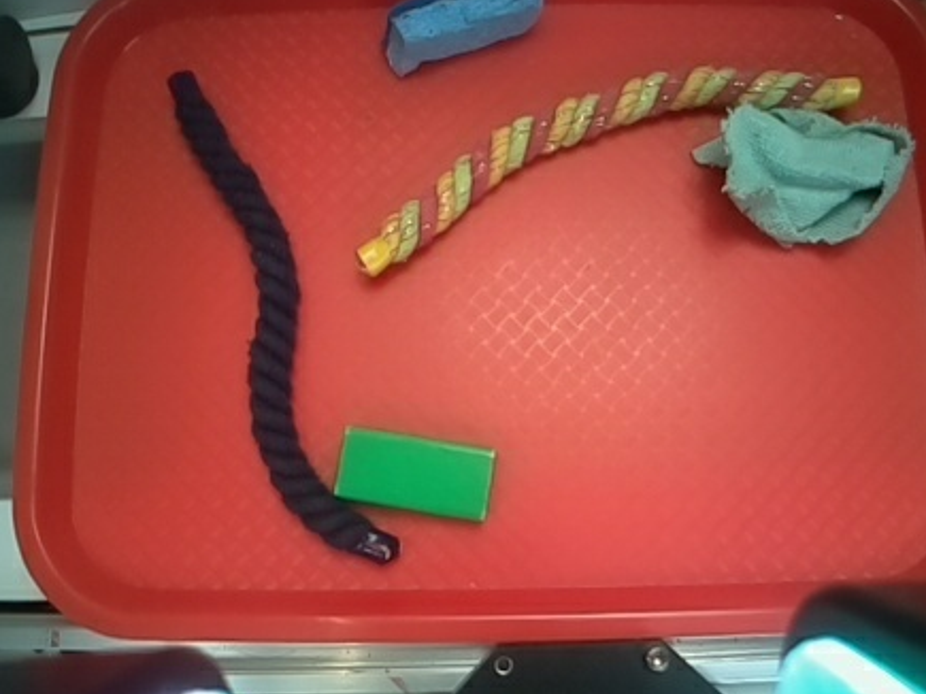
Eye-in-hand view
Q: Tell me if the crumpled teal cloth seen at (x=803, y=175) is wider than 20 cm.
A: nope
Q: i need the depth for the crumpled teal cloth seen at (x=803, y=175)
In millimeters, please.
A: 286
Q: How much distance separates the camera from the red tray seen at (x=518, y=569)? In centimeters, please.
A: 29.1
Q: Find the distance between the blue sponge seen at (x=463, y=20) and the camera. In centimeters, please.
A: 30.1
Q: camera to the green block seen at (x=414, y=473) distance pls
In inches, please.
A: 11.2
